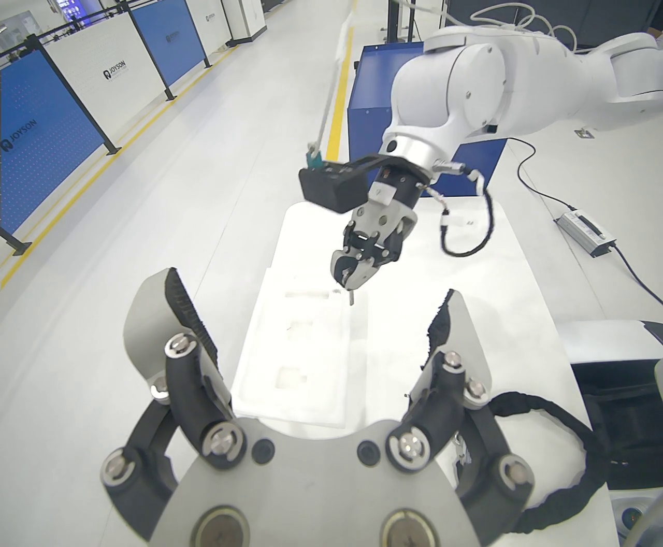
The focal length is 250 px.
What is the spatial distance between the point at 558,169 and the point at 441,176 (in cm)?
162.1

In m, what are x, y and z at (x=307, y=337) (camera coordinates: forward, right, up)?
(0.478, -0.019, -0.116)

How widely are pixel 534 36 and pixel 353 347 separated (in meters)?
0.491

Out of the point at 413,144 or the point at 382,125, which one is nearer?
the point at 413,144

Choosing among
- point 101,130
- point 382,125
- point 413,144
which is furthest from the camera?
point 101,130

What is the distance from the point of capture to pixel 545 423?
36.2cm

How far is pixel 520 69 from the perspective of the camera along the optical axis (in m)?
0.234

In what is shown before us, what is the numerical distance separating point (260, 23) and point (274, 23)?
2.568ft

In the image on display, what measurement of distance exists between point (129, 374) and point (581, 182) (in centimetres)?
286.8

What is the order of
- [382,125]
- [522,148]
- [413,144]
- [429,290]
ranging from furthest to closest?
[522,148] > [382,125] > [429,290] > [413,144]

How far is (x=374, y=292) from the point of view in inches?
21.64

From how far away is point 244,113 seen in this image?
2.763 metres

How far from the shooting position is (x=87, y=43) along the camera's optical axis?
7.414 feet

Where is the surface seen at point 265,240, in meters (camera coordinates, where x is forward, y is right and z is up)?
(1.530, -0.318, 0.232)

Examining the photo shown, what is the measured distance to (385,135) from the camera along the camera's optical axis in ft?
0.895

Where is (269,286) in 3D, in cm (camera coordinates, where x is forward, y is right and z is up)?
(55.7, -10.6, -1.9)

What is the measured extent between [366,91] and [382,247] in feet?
2.098

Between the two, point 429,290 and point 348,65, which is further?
point 348,65

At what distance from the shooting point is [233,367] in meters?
1.102

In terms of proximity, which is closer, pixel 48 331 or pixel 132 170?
pixel 48 331

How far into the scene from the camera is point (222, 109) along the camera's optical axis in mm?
2953

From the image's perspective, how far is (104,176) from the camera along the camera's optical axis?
2.426 metres

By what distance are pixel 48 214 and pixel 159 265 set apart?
1.781m
